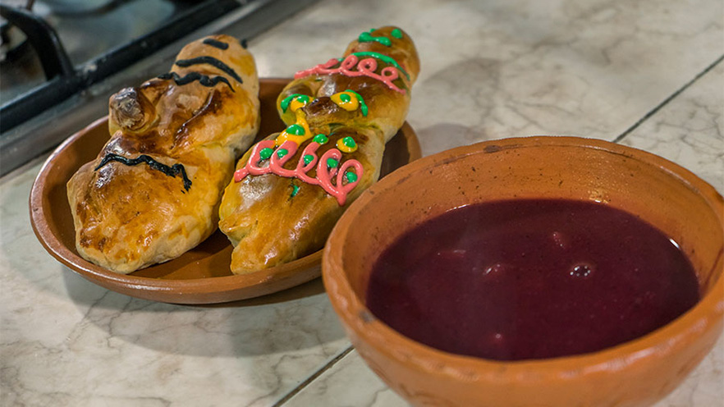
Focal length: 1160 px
How far away does the chocolate stripe decoration at (151,164) sit from the point where this was shot, in cm? Answer in a sentence.
The camera is 63.2 centimeters from the chocolate stripe decoration at (151,164).
I want to know how far the chocolate stripe decoration at (151,164) is from the glazed bread roll at (318,150). I need it in cm. Tell me briefly.
9.2 centimeters
The clay plate length, in cm? Tell me briefly.
21.4 centimeters, roughly.
What's the z-distance of the pink icing swirl at (304,167) from the camera, in cm? Tell me briefly.
61.3 centimeters or so.
what is distance between the clay plate at (191,265) and the pink icing swirl at (304,167)
I need it in cm. Tell me briefly.
8.4 centimeters or so.
